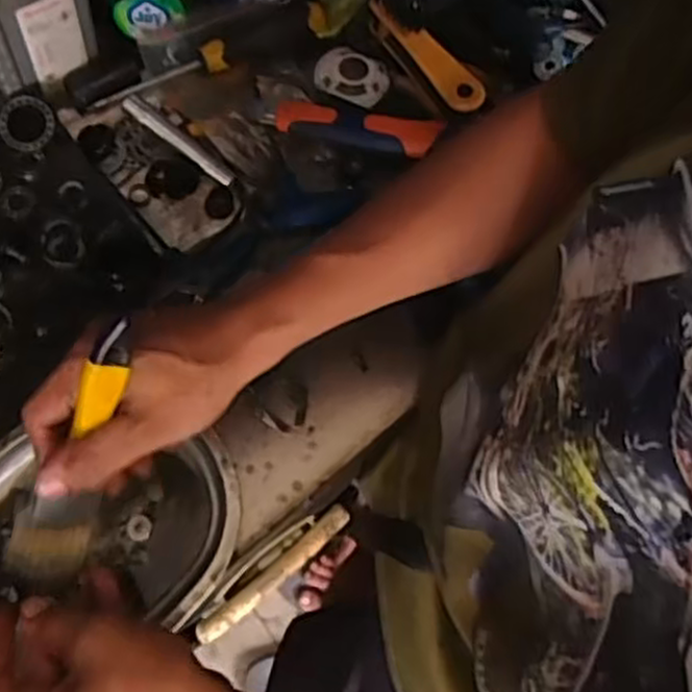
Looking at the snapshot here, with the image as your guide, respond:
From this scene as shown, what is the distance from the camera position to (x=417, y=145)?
57.3 cm

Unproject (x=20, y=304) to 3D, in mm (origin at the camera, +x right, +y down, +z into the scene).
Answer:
(-233, -32, 539)

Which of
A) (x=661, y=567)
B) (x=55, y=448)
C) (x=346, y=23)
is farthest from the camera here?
(x=346, y=23)

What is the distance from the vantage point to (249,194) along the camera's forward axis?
1.941ft

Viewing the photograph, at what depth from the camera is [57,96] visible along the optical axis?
0.58m

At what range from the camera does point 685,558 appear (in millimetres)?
282

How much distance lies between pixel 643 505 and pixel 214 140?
415mm

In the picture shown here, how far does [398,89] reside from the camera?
617mm

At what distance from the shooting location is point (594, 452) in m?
0.30

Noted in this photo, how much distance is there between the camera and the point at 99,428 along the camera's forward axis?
1.316ft

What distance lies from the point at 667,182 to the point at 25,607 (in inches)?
14.90

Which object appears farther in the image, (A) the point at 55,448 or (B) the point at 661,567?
(A) the point at 55,448

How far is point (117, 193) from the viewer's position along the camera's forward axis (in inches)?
22.76

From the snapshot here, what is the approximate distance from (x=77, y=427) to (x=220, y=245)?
8.50 inches

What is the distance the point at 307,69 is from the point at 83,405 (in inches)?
14.28

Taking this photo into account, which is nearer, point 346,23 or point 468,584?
point 468,584

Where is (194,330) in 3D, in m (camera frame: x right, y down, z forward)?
(-0.082, -0.011, 0.415)

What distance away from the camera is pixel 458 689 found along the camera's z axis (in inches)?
20.09

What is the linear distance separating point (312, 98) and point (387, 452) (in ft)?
0.93

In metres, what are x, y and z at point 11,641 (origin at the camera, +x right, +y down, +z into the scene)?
(-0.172, 0.145, 0.418)

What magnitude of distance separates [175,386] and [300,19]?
36.0 cm

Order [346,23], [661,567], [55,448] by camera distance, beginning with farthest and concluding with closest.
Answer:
1. [346,23]
2. [55,448]
3. [661,567]
